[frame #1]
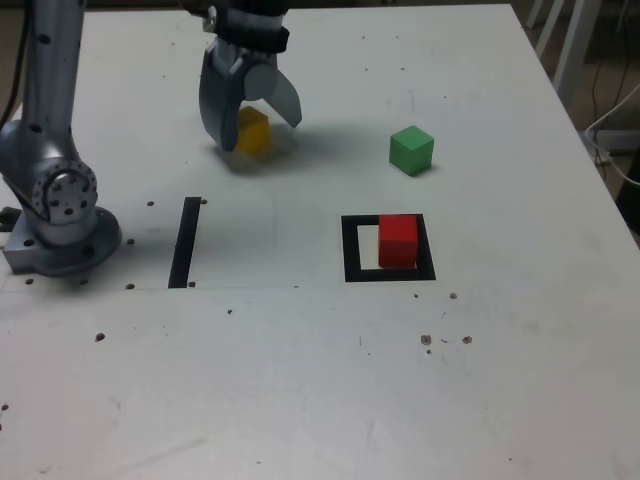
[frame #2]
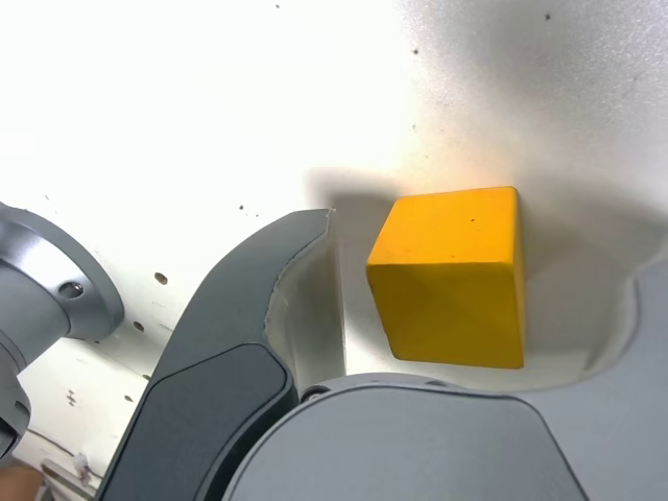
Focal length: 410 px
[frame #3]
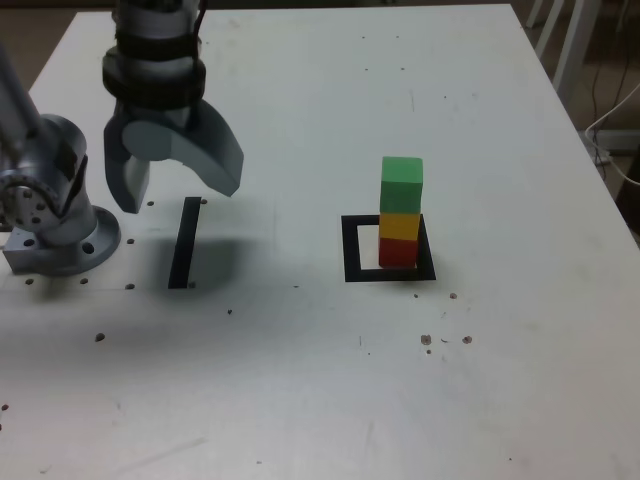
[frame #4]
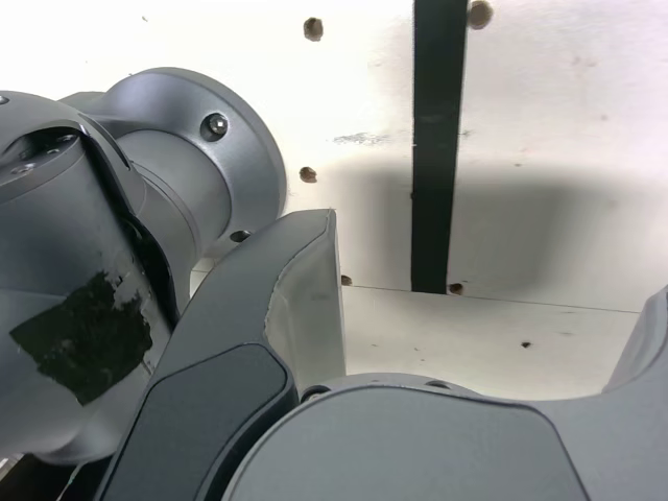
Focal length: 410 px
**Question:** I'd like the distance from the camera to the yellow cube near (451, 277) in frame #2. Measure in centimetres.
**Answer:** 10.8 cm.

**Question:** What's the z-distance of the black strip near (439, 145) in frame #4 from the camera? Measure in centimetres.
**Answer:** 18.4 cm.

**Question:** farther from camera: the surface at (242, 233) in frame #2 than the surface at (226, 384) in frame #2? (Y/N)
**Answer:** Y.

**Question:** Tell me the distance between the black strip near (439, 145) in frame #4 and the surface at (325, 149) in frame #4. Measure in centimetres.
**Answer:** 5.4 cm.

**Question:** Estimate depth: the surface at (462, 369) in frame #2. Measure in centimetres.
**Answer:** 18.4 cm.

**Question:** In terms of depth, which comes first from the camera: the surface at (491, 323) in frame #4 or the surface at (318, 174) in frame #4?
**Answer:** The surface at (318, 174) in frame #4.

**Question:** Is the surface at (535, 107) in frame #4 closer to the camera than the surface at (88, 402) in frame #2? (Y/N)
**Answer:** Y.

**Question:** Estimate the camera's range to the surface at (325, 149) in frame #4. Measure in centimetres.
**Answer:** 19.8 cm.

